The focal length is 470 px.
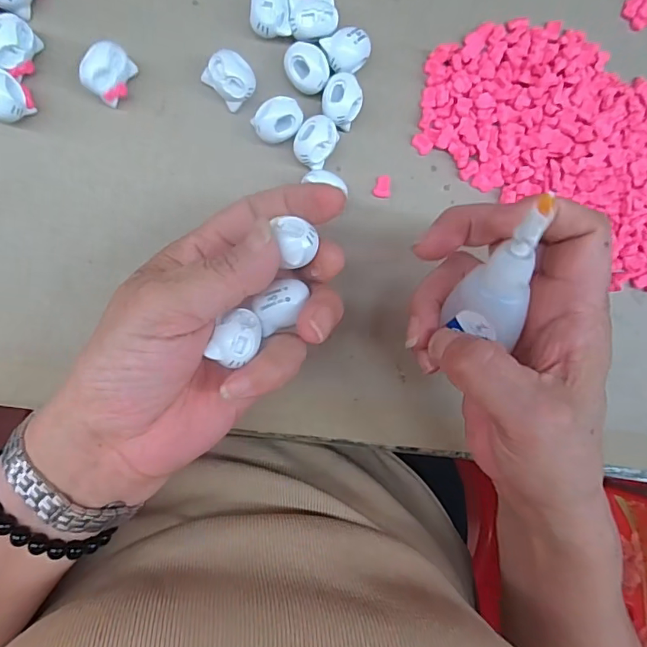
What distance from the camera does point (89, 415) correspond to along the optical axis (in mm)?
174

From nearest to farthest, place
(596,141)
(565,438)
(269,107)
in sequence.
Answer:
(565,438)
(269,107)
(596,141)

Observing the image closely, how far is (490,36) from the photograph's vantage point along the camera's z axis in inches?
10.78

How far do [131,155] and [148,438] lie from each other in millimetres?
149

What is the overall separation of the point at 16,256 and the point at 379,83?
21.9 centimetres

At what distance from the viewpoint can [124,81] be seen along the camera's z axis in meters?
0.232

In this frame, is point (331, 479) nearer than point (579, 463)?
No

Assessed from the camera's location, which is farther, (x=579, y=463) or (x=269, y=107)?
(x=269, y=107)

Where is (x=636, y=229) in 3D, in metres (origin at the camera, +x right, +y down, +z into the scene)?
(0.183, -0.055, 0.290)

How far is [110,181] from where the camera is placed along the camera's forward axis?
9.51 inches

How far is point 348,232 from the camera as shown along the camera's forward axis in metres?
0.271

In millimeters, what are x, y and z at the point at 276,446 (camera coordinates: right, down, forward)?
(-33, 83, 318)

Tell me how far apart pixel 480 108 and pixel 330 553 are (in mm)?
254

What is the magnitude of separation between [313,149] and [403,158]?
5.9 cm

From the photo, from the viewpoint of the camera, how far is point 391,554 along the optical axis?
26.6 cm

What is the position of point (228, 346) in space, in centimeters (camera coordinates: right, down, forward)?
(-3.9, 0.9, 19.1)

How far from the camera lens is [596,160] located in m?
0.276

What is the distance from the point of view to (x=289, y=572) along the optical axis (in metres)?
0.228

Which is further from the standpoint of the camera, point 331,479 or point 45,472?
point 331,479

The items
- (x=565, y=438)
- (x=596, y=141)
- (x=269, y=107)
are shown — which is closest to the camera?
(x=565, y=438)

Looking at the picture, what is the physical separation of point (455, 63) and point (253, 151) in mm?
123

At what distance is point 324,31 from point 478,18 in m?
0.095

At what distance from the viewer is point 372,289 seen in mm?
275
